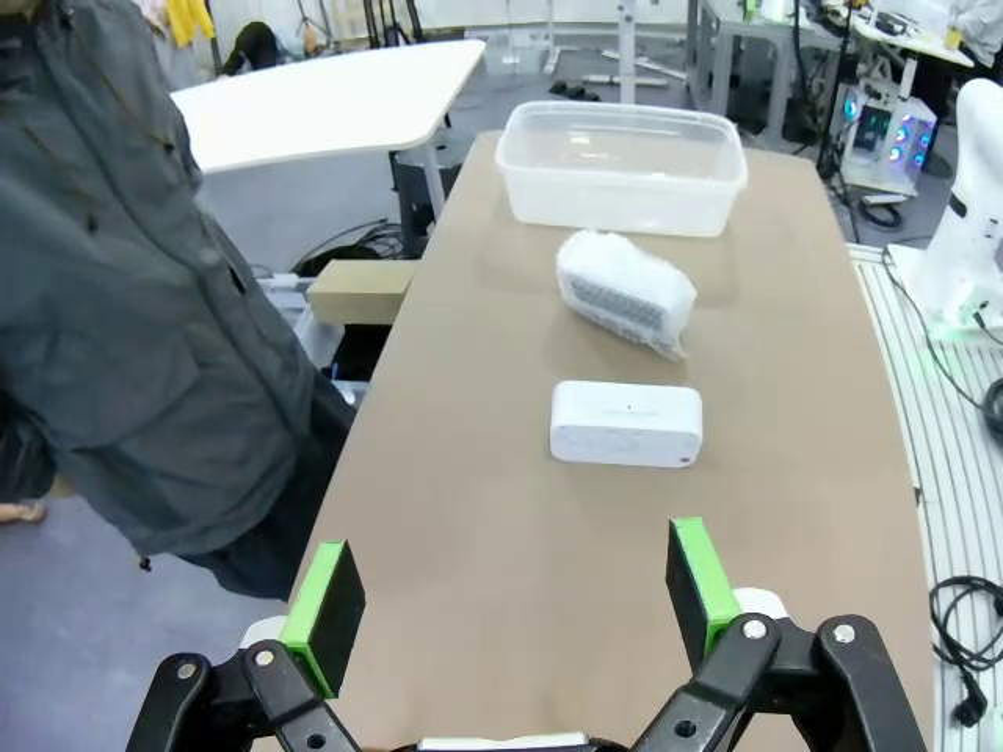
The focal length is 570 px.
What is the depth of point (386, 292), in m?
1.702
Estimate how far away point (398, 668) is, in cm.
43.2
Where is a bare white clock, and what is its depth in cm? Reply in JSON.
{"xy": [626, 425], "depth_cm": 47.9}
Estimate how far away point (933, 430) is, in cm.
66.0
